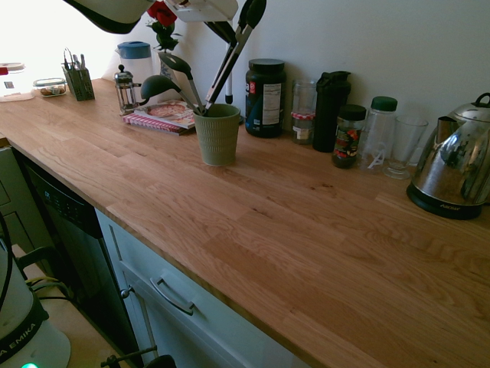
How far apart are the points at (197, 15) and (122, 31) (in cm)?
19.3
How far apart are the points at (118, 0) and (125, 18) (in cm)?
3.1
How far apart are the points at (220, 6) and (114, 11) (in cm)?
19.4
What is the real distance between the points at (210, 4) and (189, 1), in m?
0.051
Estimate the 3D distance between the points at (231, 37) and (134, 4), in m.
0.266
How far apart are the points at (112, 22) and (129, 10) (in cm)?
3.7
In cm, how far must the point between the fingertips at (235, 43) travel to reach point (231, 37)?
2.7
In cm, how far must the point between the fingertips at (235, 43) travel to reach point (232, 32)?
3.2
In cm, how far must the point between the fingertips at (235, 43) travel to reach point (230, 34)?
3.5
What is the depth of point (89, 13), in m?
0.494
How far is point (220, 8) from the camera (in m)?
0.576
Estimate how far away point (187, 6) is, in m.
0.648
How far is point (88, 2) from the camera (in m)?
0.480
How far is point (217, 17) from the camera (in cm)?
61.3
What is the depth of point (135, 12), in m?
0.513
